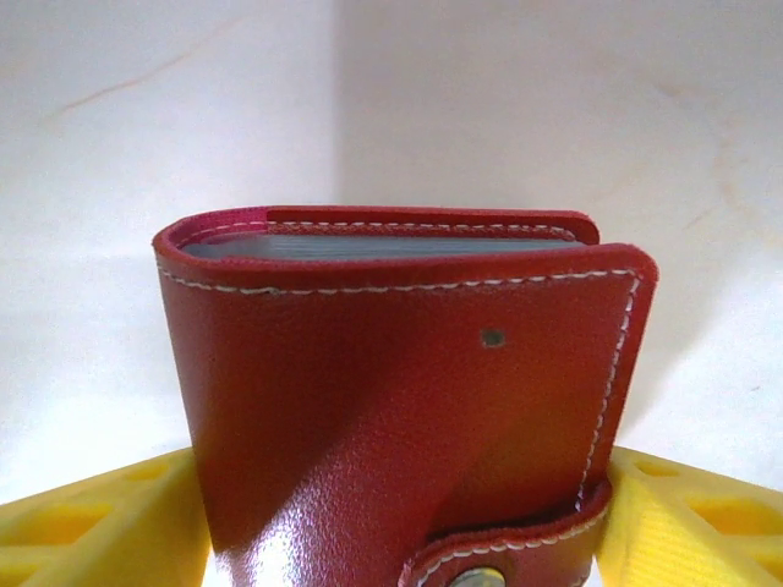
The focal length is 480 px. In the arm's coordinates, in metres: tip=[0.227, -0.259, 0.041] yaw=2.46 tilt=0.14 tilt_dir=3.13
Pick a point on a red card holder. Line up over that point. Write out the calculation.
Red card holder: pixel (406, 376)
Where the gripper would land: (400, 471)
Gap right in the image ≈ -0.001 m
Gap up in the image ≈ 0.034 m
Image right, in the arm's axes = (cos(yaw), sin(yaw)) = (cos(2.46), sin(2.46)) = (-0.777, 0.630)
Image up, in the arm's axes = (-sin(yaw), cos(yaw)) = (-0.630, -0.777)
Move = gap right * image right + gap up * image up = -0.001 * (-0.777, 0.630) + 0.034 * (-0.630, -0.777) = (-0.021, -0.027) m
New position = tip + move = (0.227, -0.259) + (-0.021, -0.027) = (0.206, -0.286) m
Distance to move = sqrt((-0.021)^2 + (-0.027)^2) = 0.034 m
Lined up before the move (within 0.02 m)? 0.034 >= 0.02, so no
